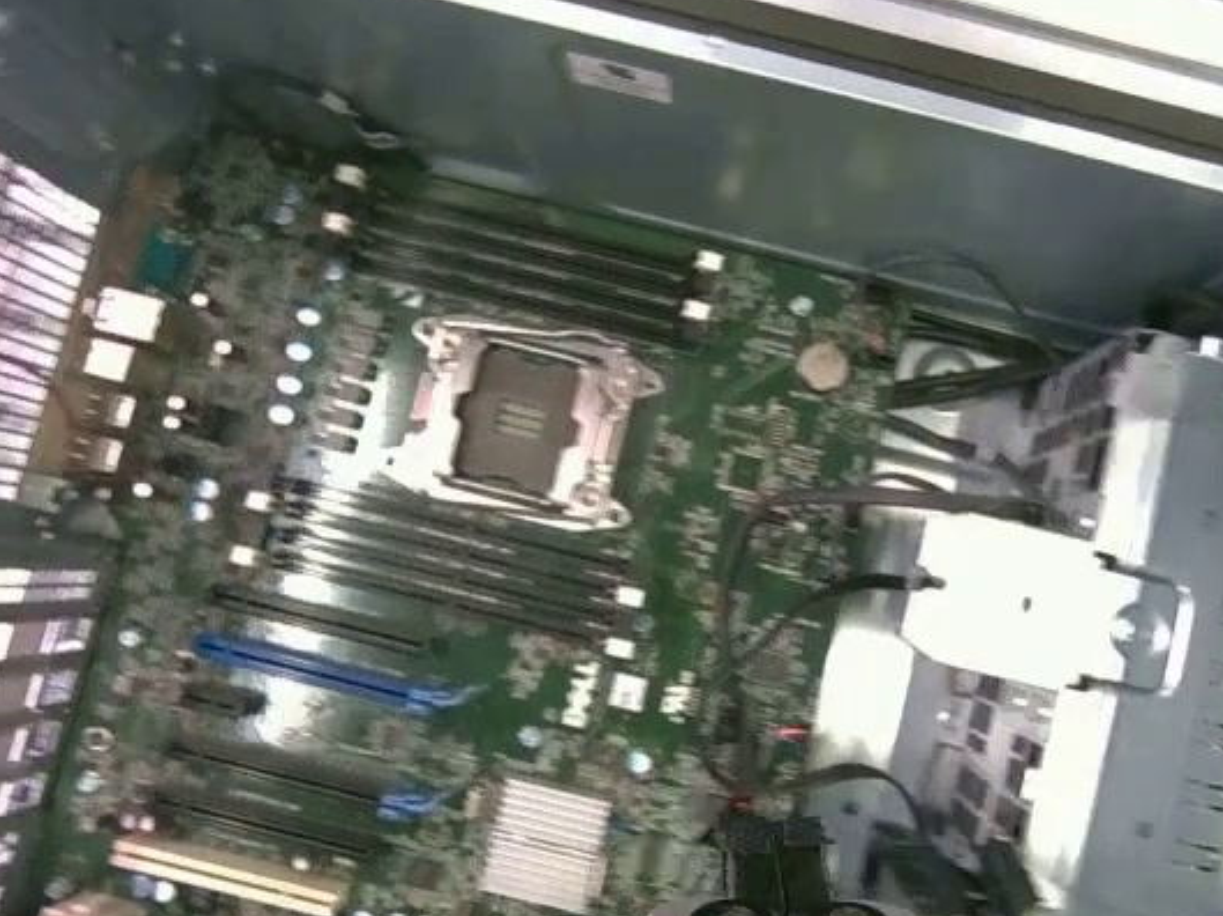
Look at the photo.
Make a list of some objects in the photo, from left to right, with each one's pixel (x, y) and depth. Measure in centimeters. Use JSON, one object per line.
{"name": "black memory slot", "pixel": [181, 806], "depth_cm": 35.4}
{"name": "blue expansion slot", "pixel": [236, 653], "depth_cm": 36.0}
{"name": "black memory slot", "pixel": [253, 757], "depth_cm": 35.8}
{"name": "black memory slot", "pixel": [310, 542], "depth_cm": 36.3}
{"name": "black memory slot", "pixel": [329, 621], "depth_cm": 36.2}
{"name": "black memory slot", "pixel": [398, 510], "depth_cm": 36.5}
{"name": "black memory slot", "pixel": [412, 267], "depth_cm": 37.3}
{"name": "black memory slot", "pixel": [442, 595], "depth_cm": 36.4}
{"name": "black memory slot", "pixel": [451, 195], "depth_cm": 37.5}
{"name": "black memory slot", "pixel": [451, 551], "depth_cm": 36.4}
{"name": "black memory slot", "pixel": [488, 246], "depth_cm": 37.3}
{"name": "black cable", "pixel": [851, 771], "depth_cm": 34.2}
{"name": "black cable", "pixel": [953, 447], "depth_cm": 38.8}
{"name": "black cable", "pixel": [962, 387], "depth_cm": 38.6}
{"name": "black cable", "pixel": [981, 269], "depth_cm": 33.9}

